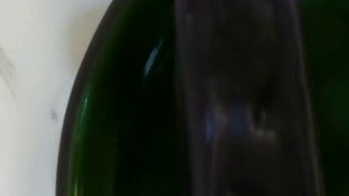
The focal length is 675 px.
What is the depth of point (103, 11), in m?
0.236
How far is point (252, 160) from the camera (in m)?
0.152
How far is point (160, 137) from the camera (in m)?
0.220
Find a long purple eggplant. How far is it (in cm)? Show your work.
Pixel: (239, 112)
Opposite edges: (184, 104), (306, 90)
Size in pixels = √((306 - 184)² + (104 - 90)²) = 123 px
Real size ≈ 2.8 cm
Depth = focal length · real size / size in pixels = 675 · 2.8 / 123 = 15.4 cm
